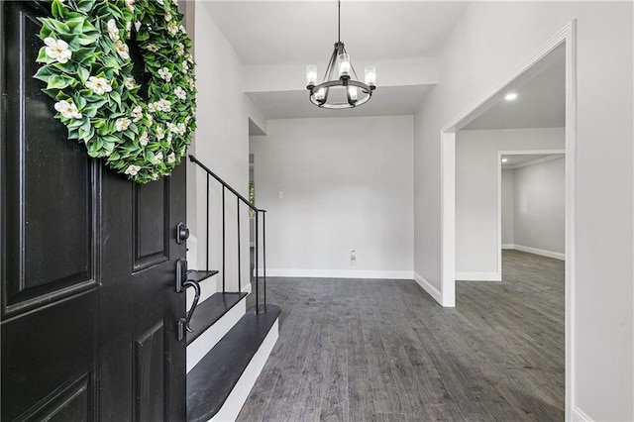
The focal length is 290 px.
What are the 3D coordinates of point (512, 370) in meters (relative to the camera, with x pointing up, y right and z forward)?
(-1.18, 1.45, 2.12)

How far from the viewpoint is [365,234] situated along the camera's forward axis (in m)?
4.93

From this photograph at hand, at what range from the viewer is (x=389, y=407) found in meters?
1.73

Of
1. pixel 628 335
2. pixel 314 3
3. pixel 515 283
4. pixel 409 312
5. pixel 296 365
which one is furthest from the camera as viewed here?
pixel 515 283

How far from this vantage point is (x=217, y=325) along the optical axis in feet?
6.60

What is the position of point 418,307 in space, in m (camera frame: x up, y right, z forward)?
(-1.16, 1.22, 3.45)

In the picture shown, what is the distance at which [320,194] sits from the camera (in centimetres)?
502

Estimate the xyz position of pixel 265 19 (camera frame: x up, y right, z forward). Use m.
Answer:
(1.88, -0.50, 2.81)

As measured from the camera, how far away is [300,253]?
16.5 ft

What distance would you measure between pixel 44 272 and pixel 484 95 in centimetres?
284

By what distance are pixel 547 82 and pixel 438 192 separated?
1730 mm

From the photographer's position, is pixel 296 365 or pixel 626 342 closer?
pixel 626 342

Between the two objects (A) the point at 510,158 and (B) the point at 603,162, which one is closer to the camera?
(B) the point at 603,162

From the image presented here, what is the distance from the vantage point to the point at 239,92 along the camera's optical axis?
3.64 metres

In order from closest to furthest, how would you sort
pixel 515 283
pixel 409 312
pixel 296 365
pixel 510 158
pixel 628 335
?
pixel 628 335 < pixel 296 365 < pixel 409 312 < pixel 515 283 < pixel 510 158

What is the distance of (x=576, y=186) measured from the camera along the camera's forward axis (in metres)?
1.43

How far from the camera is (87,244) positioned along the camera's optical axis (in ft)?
2.51

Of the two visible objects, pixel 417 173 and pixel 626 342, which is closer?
pixel 626 342

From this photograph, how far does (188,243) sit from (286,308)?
152cm

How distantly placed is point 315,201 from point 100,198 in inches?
169

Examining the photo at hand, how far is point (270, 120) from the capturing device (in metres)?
5.02

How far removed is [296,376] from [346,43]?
10.8 feet

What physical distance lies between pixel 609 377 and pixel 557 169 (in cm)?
750
